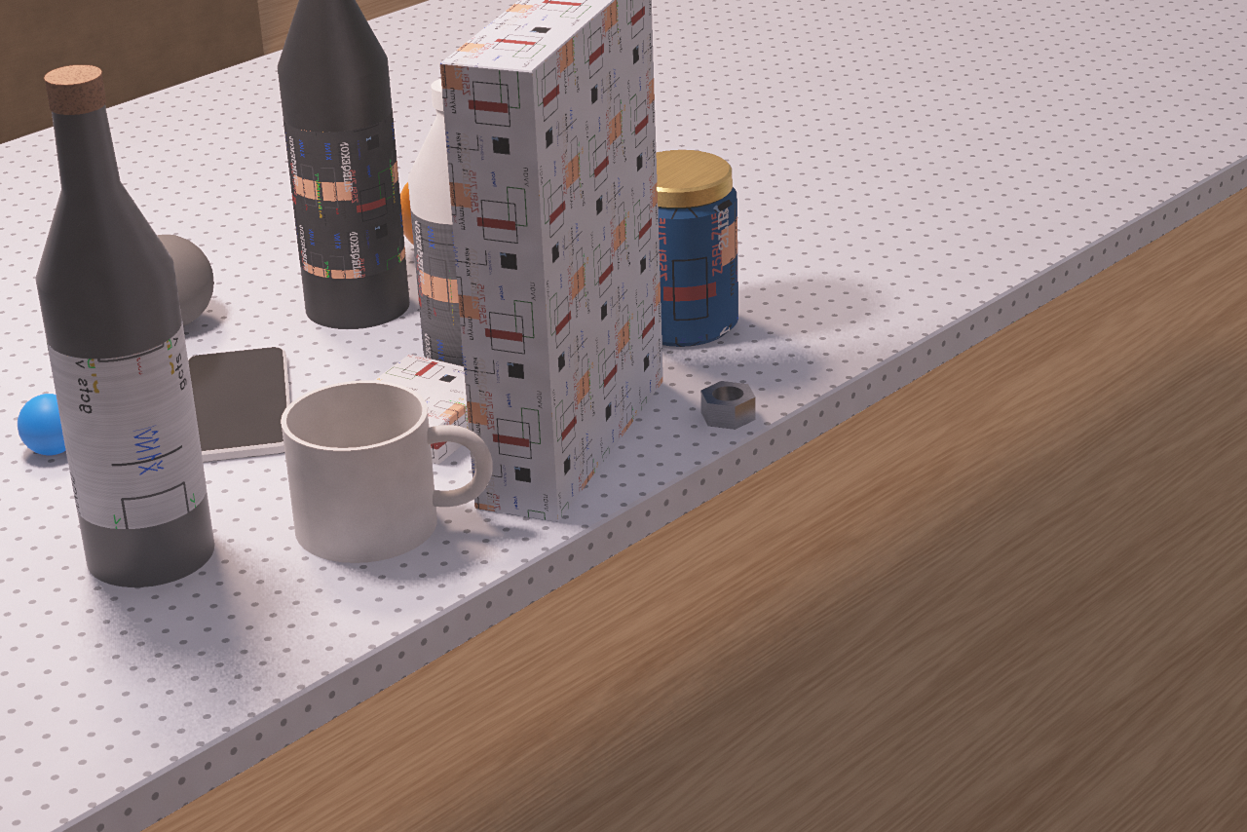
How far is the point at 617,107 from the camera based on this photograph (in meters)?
1.338

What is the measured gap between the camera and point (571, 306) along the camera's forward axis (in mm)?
1312

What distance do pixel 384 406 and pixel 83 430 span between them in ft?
0.620

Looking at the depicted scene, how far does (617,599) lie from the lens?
2719mm

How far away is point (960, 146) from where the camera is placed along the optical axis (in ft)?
6.055

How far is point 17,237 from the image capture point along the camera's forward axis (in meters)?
1.750

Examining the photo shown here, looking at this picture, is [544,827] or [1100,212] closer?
[1100,212]

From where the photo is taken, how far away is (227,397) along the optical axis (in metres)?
1.483

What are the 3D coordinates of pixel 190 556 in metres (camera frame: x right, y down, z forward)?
(-0.254, 0.083, 1.302)

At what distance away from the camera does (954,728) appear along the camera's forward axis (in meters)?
2.469

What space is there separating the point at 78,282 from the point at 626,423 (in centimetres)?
38.5

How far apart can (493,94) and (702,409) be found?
1.026ft

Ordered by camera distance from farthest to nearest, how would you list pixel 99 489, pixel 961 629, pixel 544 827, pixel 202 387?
pixel 961 629, pixel 544 827, pixel 202 387, pixel 99 489

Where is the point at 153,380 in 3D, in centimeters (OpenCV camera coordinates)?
(-26.3, -2.0, 124.1)

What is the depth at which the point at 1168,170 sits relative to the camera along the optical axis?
1785 mm

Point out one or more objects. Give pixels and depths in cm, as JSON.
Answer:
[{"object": "phone", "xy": [240, 402], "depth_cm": 147.5}, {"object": "bottle", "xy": [119, 359], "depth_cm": 122.5}]

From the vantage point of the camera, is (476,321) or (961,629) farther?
(961,629)

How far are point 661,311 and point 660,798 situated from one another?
102.6 cm
